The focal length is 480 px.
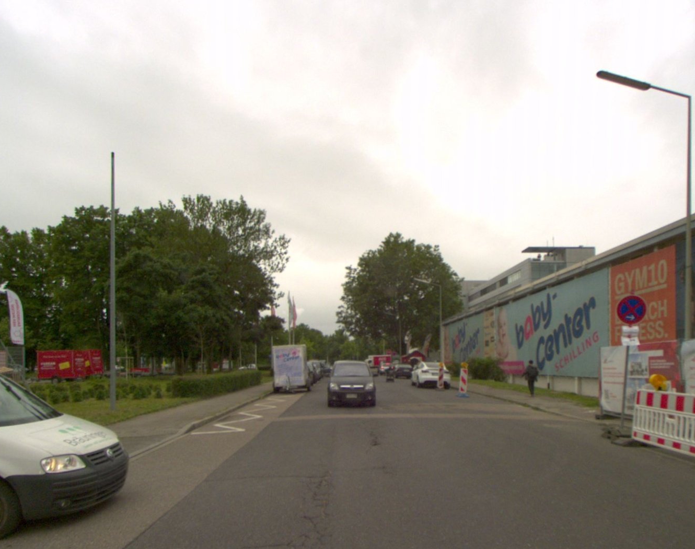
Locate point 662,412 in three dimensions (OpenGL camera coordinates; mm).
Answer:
(5328, -2318, -7644)

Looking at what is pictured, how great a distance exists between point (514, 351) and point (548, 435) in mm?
30238

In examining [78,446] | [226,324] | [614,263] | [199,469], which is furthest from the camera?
[226,324]

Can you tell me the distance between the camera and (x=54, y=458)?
15.2 ft

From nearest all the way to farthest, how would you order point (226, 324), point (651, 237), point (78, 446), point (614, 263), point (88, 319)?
point (78, 446), point (651, 237), point (614, 263), point (226, 324), point (88, 319)

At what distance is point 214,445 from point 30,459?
562 cm

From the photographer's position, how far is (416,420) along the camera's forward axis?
1269 centimetres

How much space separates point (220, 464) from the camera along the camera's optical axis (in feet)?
25.6

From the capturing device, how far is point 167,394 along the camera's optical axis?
21860mm

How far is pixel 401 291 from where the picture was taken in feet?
235

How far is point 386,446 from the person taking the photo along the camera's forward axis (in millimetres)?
8773

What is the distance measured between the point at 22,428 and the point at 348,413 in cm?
1013

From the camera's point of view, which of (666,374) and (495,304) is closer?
(666,374)

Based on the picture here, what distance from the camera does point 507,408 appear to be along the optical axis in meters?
16.8

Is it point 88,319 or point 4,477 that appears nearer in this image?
point 4,477

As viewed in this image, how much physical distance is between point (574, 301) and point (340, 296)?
5284cm

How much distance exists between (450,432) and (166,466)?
6.05 metres

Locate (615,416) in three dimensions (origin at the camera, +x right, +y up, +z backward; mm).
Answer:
(7107, -3716, -11952)

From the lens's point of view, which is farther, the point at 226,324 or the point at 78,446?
the point at 226,324

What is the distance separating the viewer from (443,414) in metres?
14.4

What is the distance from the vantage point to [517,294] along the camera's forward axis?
38246mm

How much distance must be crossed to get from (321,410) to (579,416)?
326 inches

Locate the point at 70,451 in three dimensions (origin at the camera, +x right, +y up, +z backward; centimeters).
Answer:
(-300, -191, -495)
